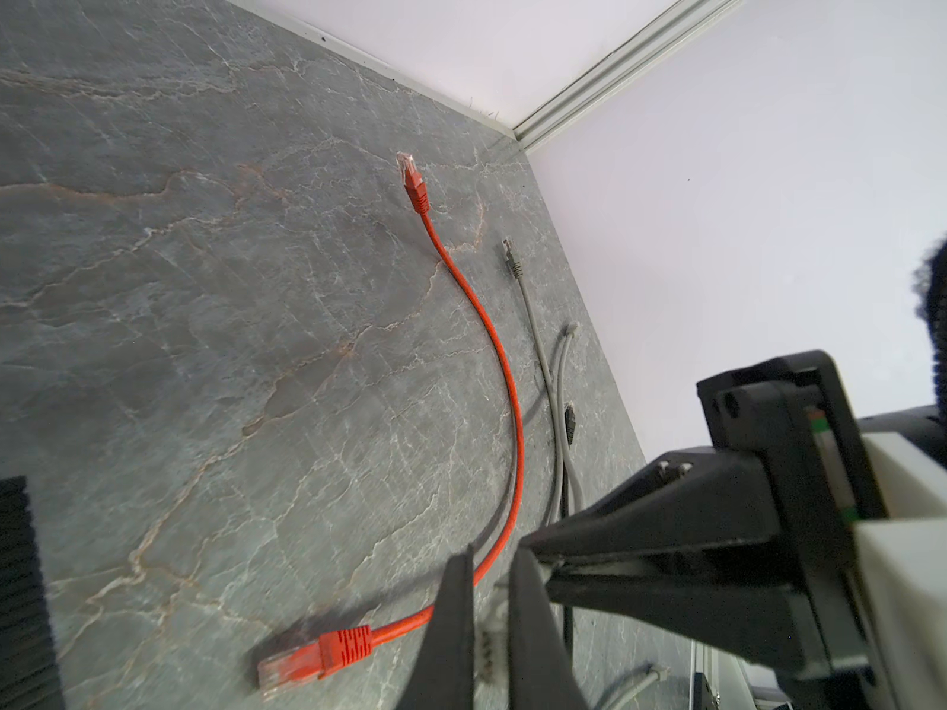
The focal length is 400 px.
Prompt: tool tip to the red plug at [286, 671], in tool frame
Use m.
Response: 0.072 left, 0.080 down and 0.024 forward

